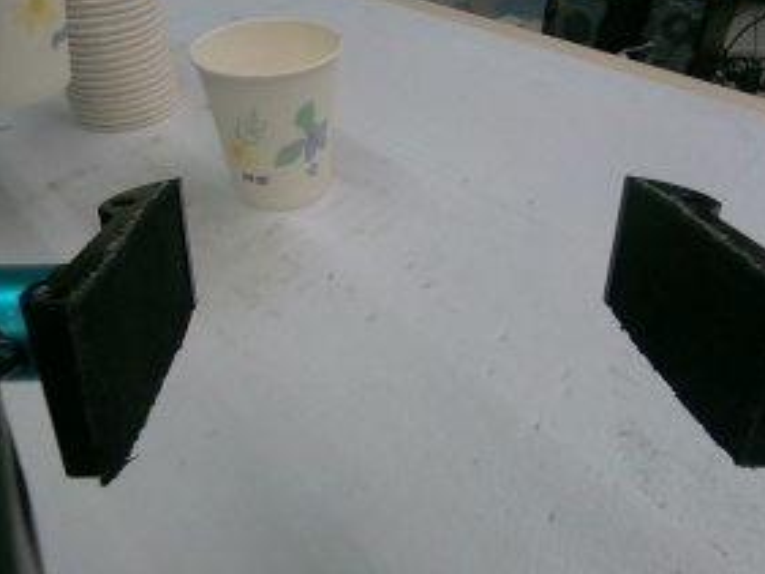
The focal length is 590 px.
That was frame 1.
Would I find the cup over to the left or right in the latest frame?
Left
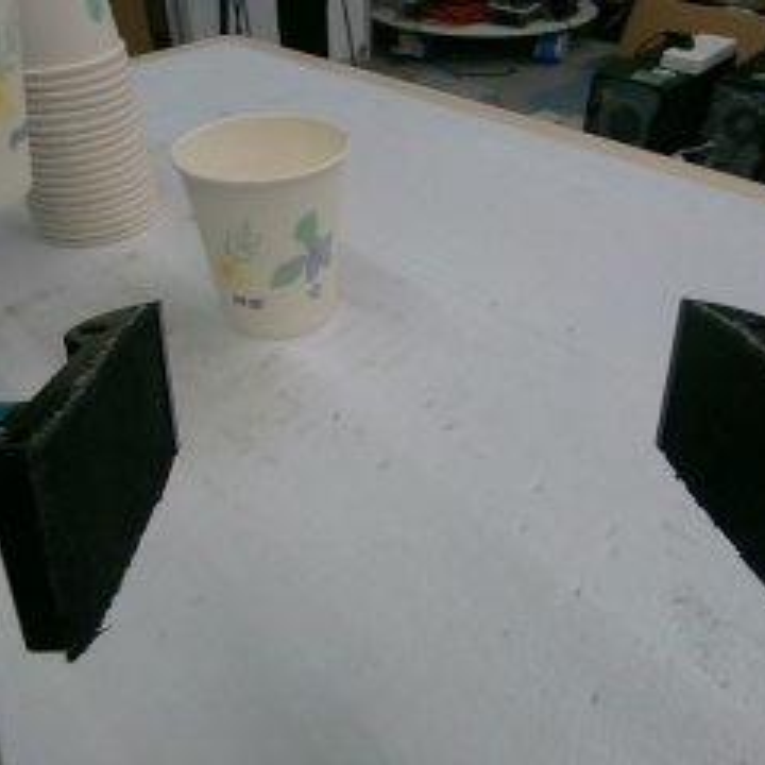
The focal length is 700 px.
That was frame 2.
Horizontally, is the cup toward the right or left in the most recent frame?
Left
